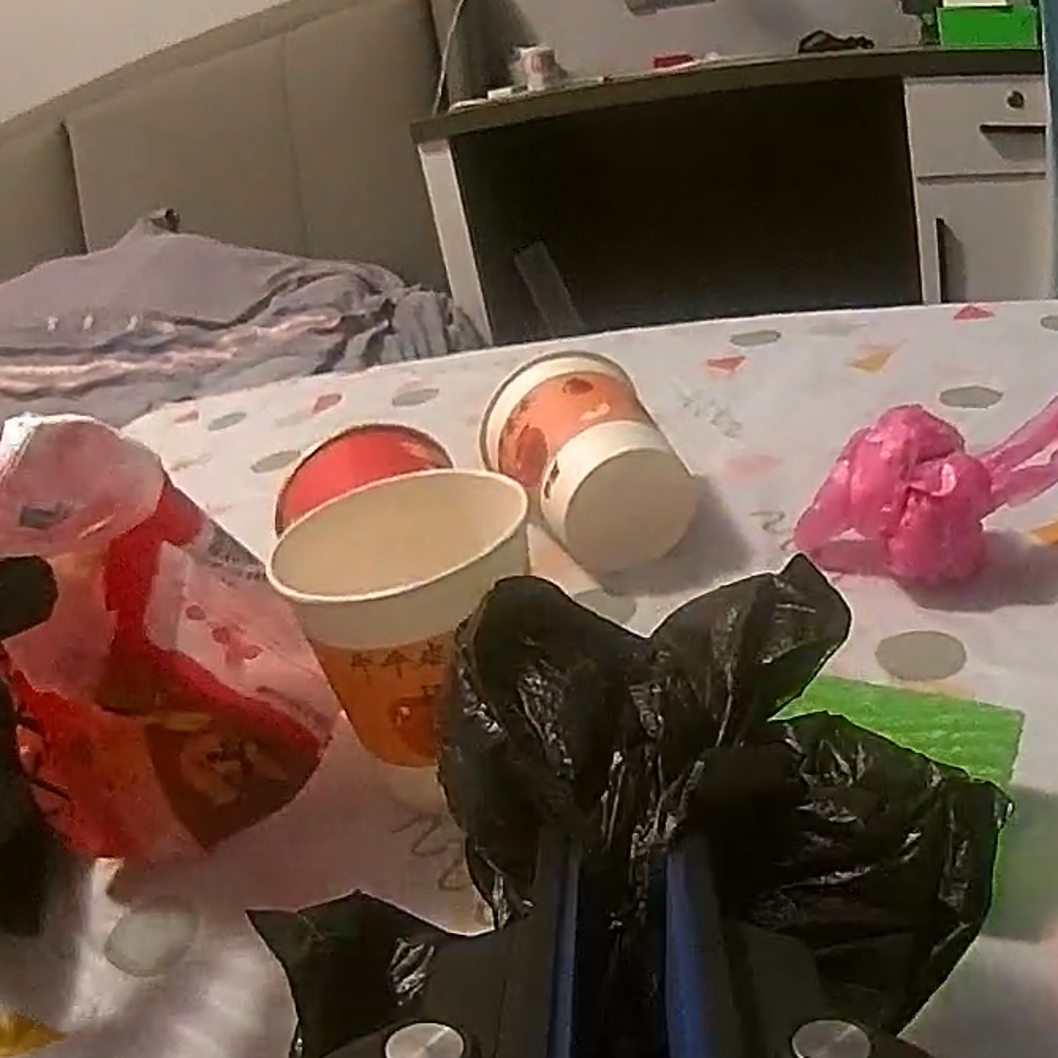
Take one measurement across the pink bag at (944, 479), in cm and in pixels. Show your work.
Real size: about 5.7 cm
Edges: (938, 417), (955, 583)
Size in pixels = sqrt((955 - 938)^2 + (583 - 417)^2) = 167 px
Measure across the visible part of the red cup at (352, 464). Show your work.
Real size: about 6.5 cm
Edges: (277, 495), (428, 435)
Size in pixels = sqrt((428 - 277)^2 + (495 - 435)^2) = 162 px
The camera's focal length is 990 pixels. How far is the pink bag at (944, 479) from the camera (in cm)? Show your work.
Distance from the camera = focal length * real size / size in pixels = 990 * 5.7 / 167 = 33.8 cm
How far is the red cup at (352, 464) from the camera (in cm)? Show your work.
Distance from the camera = focal length * real size / size in pixels = 990 * 6.5 / 162 = 39.7 cm
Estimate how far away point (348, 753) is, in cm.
30.8
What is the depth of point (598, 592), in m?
0.368
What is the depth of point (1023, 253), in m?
1.254
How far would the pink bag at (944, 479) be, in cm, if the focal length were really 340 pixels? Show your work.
Distance from the camera = focal length * real size / size in pixels = 340 * 5.7 / 167 = 11.6 cm
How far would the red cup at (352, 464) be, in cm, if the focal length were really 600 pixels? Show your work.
Distance from the camera = focal length * real size / size in pixels = 600 * 6.5 / 162 = 24.1 cm
